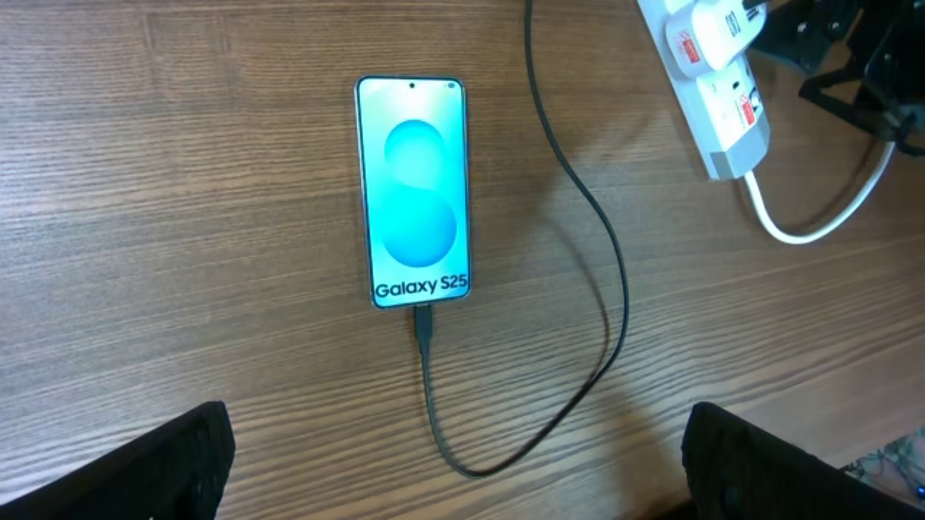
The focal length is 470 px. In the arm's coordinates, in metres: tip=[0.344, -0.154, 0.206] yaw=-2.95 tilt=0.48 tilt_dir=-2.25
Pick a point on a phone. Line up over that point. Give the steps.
Phone: at (409, 107)
Where the gripper would land: (331, 263)
Offset right in the picture ≈ 0.049 m
Offset up in the picture ≈ 0.097 m
Picture right, in the arm's axes = (cos(yaw), sin(yaw)) = (cos(-2.95), sin(-2.95)) = (-0.982, -0.190)
Picture up, in the arm's axes = (-sin(yaw), cos(yaw)) = (0.190, -0.982)
Move = offset right × picture right + offset up × picture up = 0.049 × (-0.982, -0.190) + 0.097 × (0.190, -0.982) = (-0.030, -0.105) m
New position = tip + move = (0.344, -0.154) + (-0.030, -0.105) = (0.314, -0.259) m
Distance to move = √((-0.030)² + (-0.105)²) = 0.109 m
Lined up already (within 0.02 m)? 0.109 ≥ 0.02, so no
